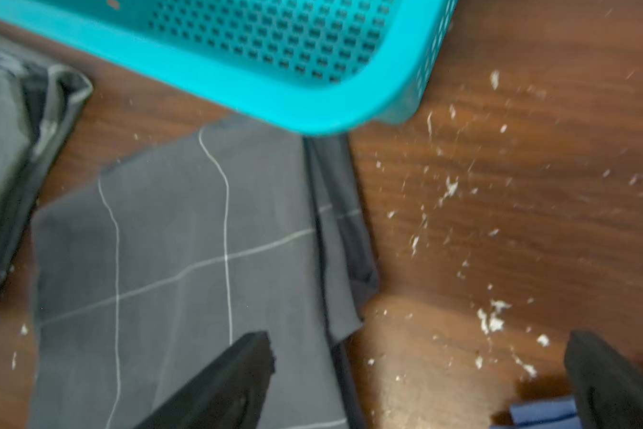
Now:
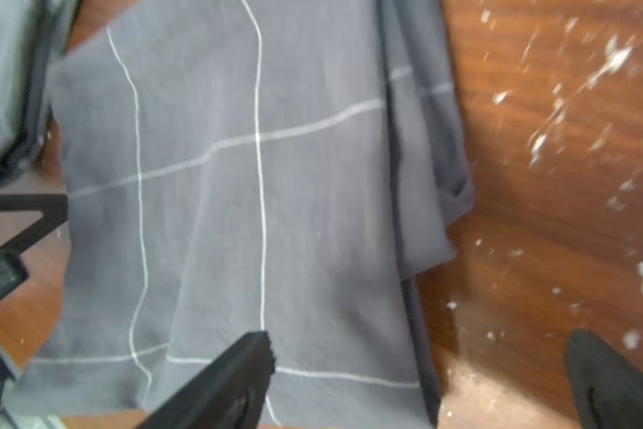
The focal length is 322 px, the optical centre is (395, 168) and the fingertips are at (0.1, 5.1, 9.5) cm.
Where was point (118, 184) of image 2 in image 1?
[94, 307]
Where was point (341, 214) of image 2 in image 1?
[288, 307]
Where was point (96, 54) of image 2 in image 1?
[84, 200]
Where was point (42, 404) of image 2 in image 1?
out of view
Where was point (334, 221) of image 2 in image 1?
[284, 313]
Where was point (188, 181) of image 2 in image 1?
[164, 296]
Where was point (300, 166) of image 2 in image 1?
[259, 276]
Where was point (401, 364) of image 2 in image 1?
[332, 406]
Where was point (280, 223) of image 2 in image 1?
[243, 319]
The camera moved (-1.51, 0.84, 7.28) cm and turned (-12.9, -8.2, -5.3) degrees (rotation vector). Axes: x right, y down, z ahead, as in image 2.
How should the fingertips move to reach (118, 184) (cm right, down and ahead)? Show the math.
Same point in image 1: (94, 307)
Lens distortion: small
Corrected for the turn = (94, 307) rotated by (12.9, 8.2, 5.3) degrees = (177, 196)
Parallax in x = 177 - 118 = 59 px
Pixels from centre = 177 - 395 = -218 px
Depth = (focal length * move right - pixels from centre * move ahead) / parallax = (322 * (-1.51) - (-218) * 7.28) / 59 = (-486.22 - (-1587.04)) / 59 = 1100.82 / 59 = 18.7 cm
Right of the camera = (x - centre x) * depth / focal length = (118 - 395) * 18.7 / 322 = -16.1 cm
Down from the camera = (y - centre y) * depth / focal length = (184 - 168) * 18.7 / 322 = 0.9 cm
From the fingertips = (right, down, depth) - fingertips = (-16.1, 0.9, 18.7) - (0.1, 5.1, 9.5) = (-16.2, -4.2, 9.2) cm
Between the fingers? no
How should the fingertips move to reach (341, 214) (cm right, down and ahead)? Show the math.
Same point in image 1: (288, 307)
Lens distortion: small
Corrected for the turn = (288, 307) rotated by (12.9, 8.2, 5.3) degrees = (334, 217)
Parallax in x = 334 - 341 = -7 px, too small to triangulate
Depth by eye ~ 12.3 cm
Right of the camera = (x - centre x) * depth / focal length = (341 - 395) * 12.3 / 322 = -2.1 cm
Down from the camera = (y - centre y) * depth / focal length = (214 - 168) * 12.3 / 322 = 1.8 cm
From the fingertips = (right, down, depth) - fingertips = (-2.1, 1.8, 12.3) - (0.1, 5.1, 9.5) = (-2.2, -3.3, 2.8) cm
Between the fingers? no
